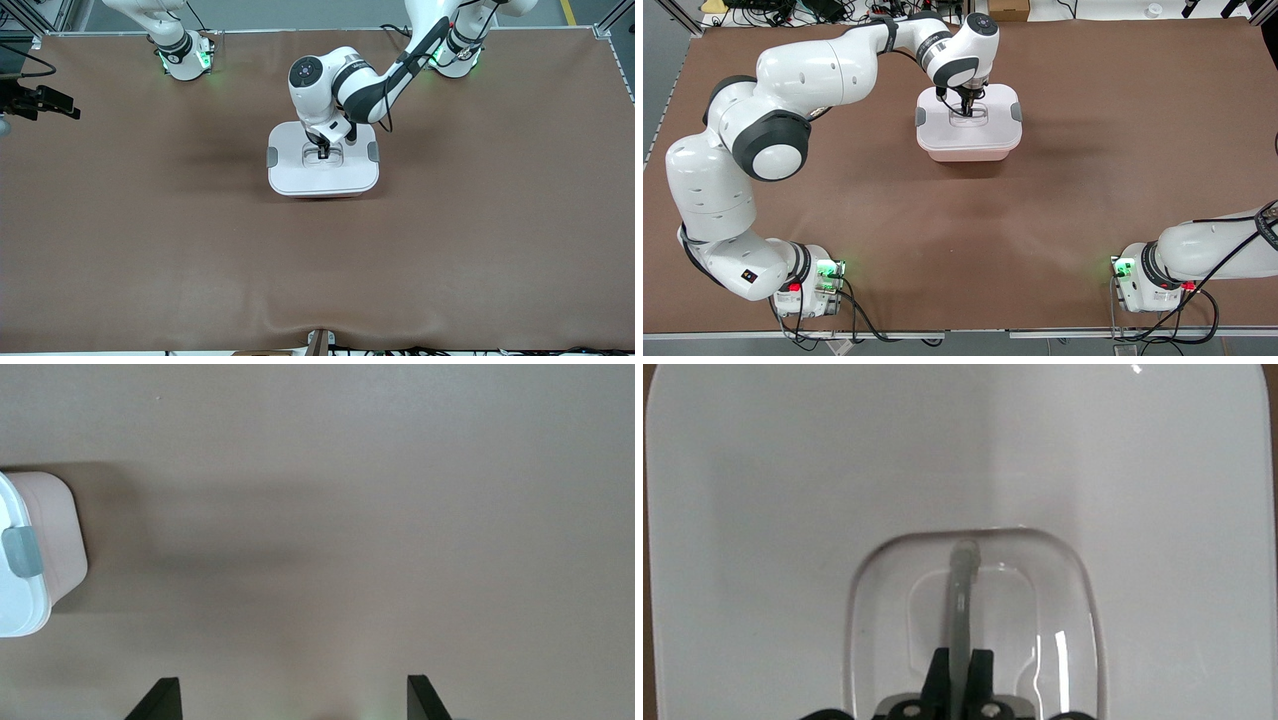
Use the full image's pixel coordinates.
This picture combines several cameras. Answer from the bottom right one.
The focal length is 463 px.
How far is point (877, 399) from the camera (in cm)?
16.1
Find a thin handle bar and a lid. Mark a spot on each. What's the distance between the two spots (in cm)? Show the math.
Thin handle bar: at (962, 578), depth ≈ 16.4 cm
Lid: at (787, 466), depth ≈ 16.3 cm
Gap across the image ≈ 7.4 cm
Depth gap = 16.4 − 16.3 = 0.1 cm
Straight-line distance = √(gap across the image² + depth gap²) = √(7.4² + 0.1²) = 7.4 cm
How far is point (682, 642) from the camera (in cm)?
16.8
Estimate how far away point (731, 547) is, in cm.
16.6
